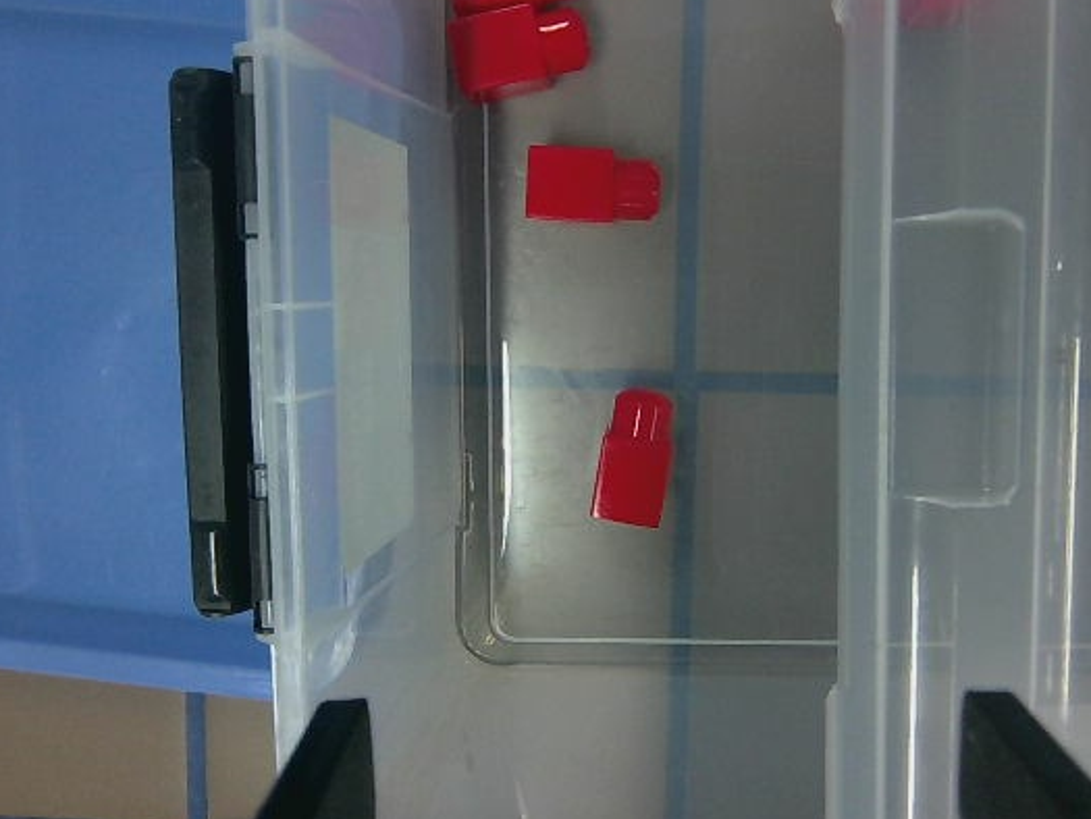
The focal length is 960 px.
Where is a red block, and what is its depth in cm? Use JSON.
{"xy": [636, 443], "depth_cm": 41.4}
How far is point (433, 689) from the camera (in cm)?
43.3
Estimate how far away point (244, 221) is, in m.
0.293
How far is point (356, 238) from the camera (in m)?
0.325
